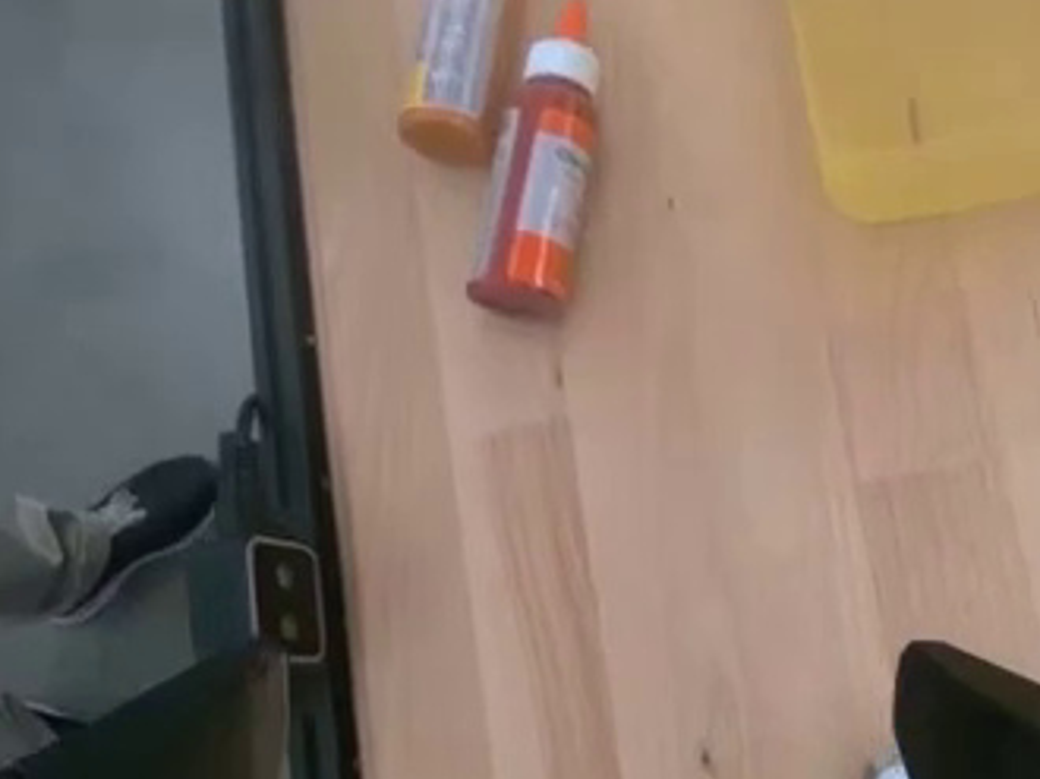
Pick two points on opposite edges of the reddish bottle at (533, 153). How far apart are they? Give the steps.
True span: about 3.2 cm
Opposite edges: (500, 146), (589, 165)
Apparent span = sqrt((589 - 500)^2 + (165 - 146)^2) = 91 px
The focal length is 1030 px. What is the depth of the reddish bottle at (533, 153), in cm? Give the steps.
Distance = focal length * true span / apparent span = 1030 * 3.2 / 91 = 36.2 cm
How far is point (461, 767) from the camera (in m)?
0.37
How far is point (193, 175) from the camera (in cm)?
137.9
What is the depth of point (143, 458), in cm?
134.1
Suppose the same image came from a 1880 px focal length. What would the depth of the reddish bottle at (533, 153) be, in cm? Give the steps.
Distance = focal length * true span / apparent span = 1880 * 3.2 / 91 = 66.1 cm
